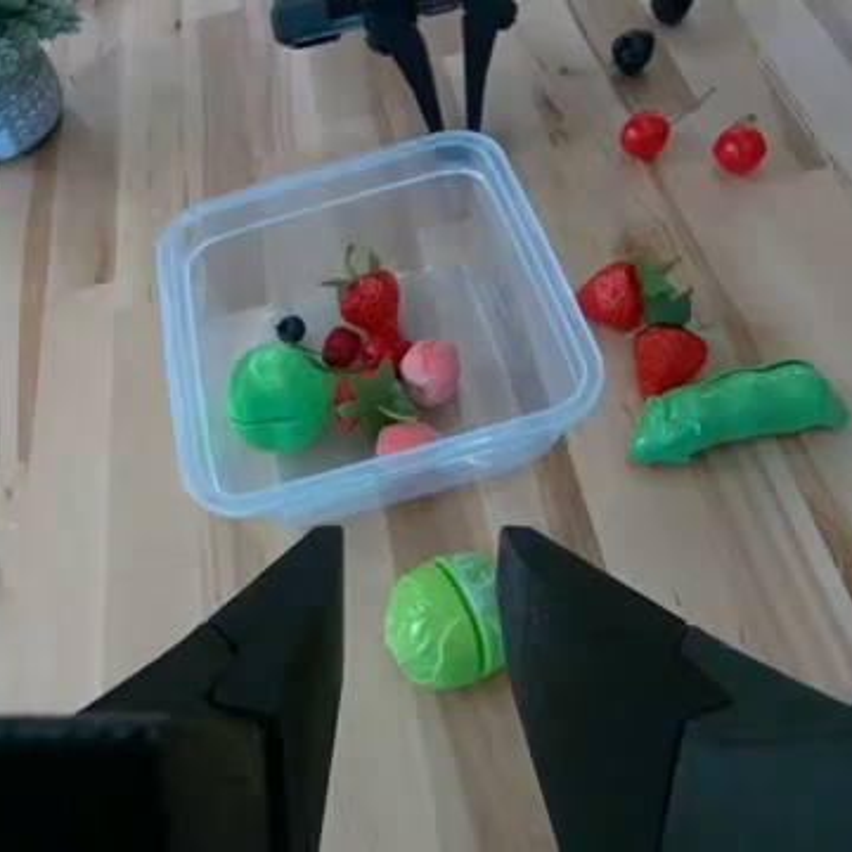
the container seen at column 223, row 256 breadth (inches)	7
